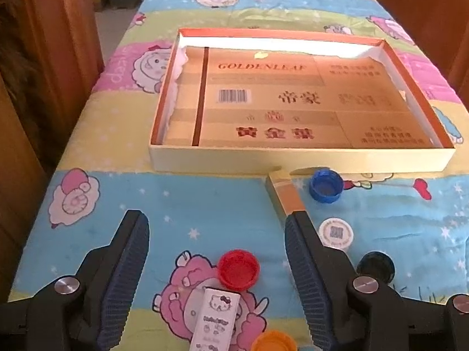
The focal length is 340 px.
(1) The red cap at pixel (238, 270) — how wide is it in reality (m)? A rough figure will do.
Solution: 0.03
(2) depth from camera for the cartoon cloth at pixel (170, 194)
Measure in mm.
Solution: 295
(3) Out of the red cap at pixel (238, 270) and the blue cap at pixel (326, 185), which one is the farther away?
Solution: blue cap
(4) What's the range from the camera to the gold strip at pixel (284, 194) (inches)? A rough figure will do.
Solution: 11
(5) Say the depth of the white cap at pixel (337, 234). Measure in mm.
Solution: 251
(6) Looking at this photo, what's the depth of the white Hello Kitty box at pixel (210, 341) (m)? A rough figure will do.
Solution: 0.19
